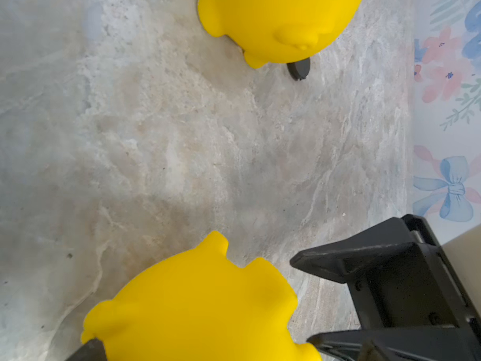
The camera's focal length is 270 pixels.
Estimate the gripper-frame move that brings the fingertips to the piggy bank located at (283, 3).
2.8 centimeters to the right, 11.2 centimeters up, 11.7 centimeters forward.

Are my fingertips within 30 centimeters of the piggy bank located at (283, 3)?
Yep.

